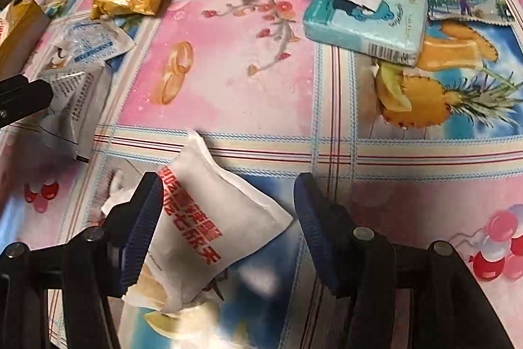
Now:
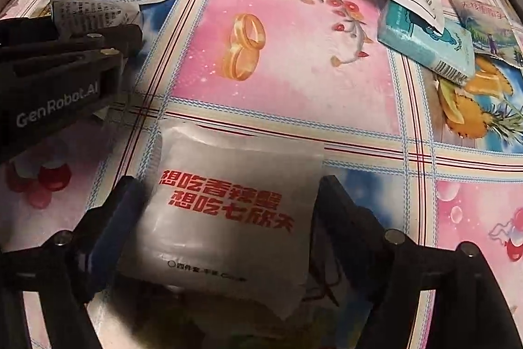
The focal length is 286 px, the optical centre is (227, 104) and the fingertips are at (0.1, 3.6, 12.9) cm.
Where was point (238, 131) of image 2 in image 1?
[160, 147]
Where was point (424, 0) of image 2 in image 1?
out of view
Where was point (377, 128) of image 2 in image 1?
[283, 131]
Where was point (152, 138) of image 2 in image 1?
[103, 158]
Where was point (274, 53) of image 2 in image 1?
[198, 73]
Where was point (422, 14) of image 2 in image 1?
out of view
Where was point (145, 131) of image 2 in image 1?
[100, 153]
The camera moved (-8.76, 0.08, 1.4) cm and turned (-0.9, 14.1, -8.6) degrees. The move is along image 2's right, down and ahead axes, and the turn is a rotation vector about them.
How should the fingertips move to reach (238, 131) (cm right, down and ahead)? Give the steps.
Same point in image 1: (160, 147)
Lens distortion: small
With the camera's turn undone = (160, 147) rotated by (0.9, -14.1, 8.6) degrees = (74, 129)
Shift in x = 74 - 238 = -164 px
Pixels from centre = 74 - 227 = -153 px
Depth = (focal length × move right - pixels from centre × move ahead) / shift = (286 × (-8.76) - (-153) × 1.4) / (-164) = (-2505.36 - (-214.2)) / (-164) = -2291.16 / (-164) = 14.0 cm
Right of the camera = (x - centre x) × depth / focal length = (238 - 227) × 14.0 / 286 = 0.5 cm
Down from the camera = (y - centre y) × depth / focal length = (131 - 104) × 14.0 / 286 = 1.3 cm
From the fingertips = (right, down, depth) - fingertips = (0.5, 1.3, 14.0) - (0.1, 3.6, 12.9) = (0.4, -2.3, 1.1) cm
Is that point where the fingertips would close? no
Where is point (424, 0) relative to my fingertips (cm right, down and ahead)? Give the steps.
Same point in image 1: out of view, so can't triangulate
Estimated depth ≈ 15.6 cm
Right of the camera ≈ 13.7 cm
Down from the camera ≈ -7.3 cm
From the fingertips = (right, down, depth) - fingertips = (13.7, -7.3, 15.6) - (0.1, 3.6, 12.9) = (13.6, -10.9, 2.7) cm
Is that point where the fingertips would close? no
